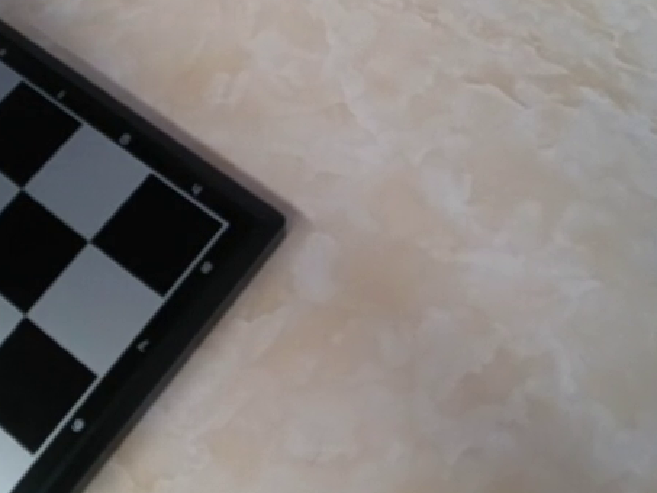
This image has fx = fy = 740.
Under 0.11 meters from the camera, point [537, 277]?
nope
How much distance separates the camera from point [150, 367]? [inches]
It's roughly 8.8 inches from the lens.
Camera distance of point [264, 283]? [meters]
Roughly 0.252 meters.
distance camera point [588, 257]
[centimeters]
About 26.7 centimeters.
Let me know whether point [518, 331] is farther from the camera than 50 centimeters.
nope
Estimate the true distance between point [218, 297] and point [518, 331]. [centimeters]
Approximately 10.4 centimeters.
